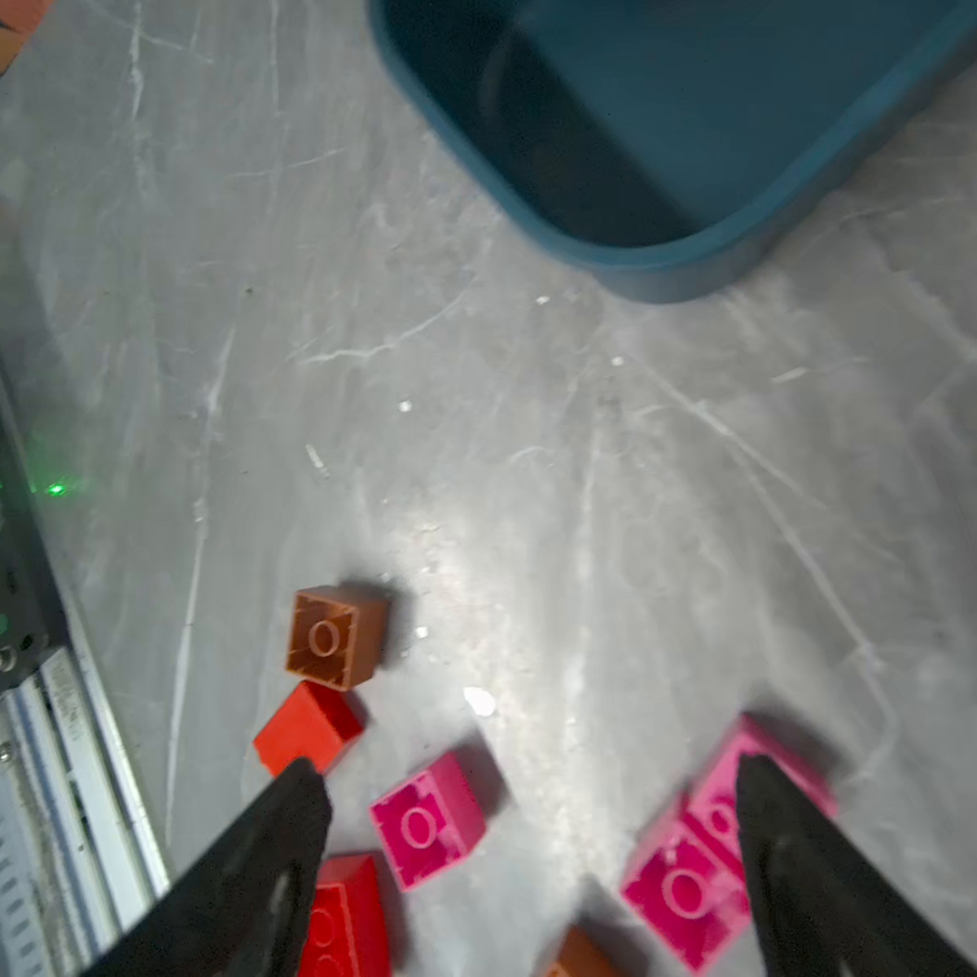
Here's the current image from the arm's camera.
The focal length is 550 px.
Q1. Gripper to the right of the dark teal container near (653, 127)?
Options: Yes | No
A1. No

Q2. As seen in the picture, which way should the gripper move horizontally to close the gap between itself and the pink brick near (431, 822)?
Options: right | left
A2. left

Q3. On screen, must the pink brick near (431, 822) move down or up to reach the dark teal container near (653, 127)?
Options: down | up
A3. up

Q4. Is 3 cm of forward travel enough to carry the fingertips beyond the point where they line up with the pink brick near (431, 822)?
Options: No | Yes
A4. No

